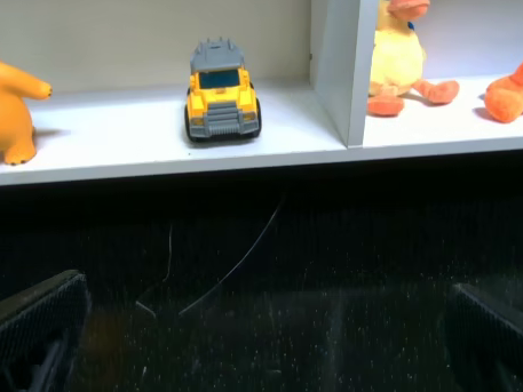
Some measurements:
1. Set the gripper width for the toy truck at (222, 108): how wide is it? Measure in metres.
0.055 m
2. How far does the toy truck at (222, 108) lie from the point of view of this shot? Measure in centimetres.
30.0 cm
